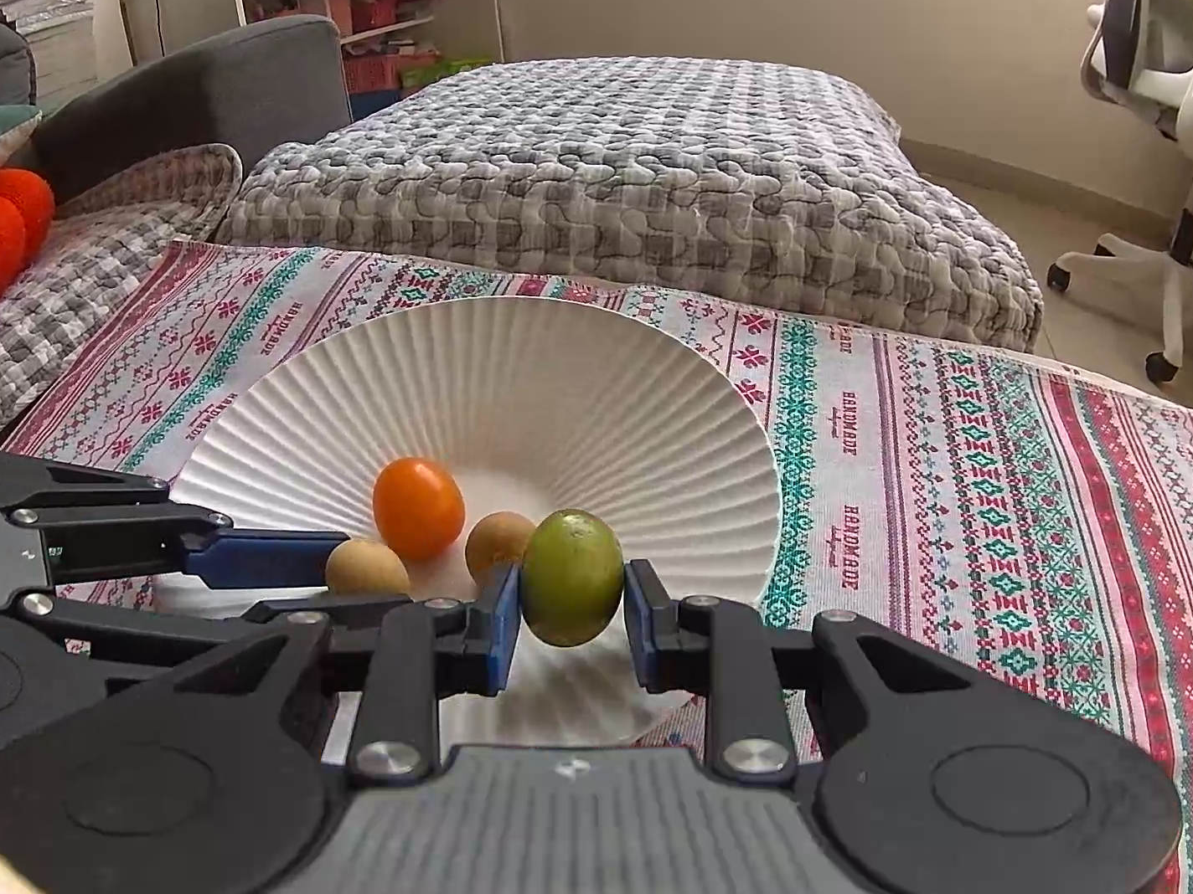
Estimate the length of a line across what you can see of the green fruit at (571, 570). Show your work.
True span: about 3.2 cm
Edge pixels: (571, 510), (571, 646)
Span in pixels = 646 - 510 = 136 px
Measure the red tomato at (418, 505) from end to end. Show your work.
True span: about 3.5 cm
Edge pixels: (418, 458), (418, 560)
Span in pixels = 560 - 458 = 102 px
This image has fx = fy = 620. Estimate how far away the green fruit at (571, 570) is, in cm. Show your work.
Distance from the camera = focal length * true span / span in pixels = 620 * 3.2 / 136 = 14.6 cm
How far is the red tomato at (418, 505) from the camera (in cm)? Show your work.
Distance from the camera = focal length * true span / span in pixels = 620 * 3.5 / 102 = 21.3 cm
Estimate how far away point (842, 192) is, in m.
0.321
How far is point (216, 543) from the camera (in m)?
0.153
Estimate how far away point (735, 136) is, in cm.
37.0
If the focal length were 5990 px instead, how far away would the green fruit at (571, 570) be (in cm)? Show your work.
Distance from the camera = focal length * true span / span in pixels = 5990 * 3.2 / 136 = 140.9 cm
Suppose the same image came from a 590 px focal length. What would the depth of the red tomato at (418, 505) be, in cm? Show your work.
Distance from the camera = focal length * true span / span in pixels = 590 * 3.5 / 102 = 20.2 cm
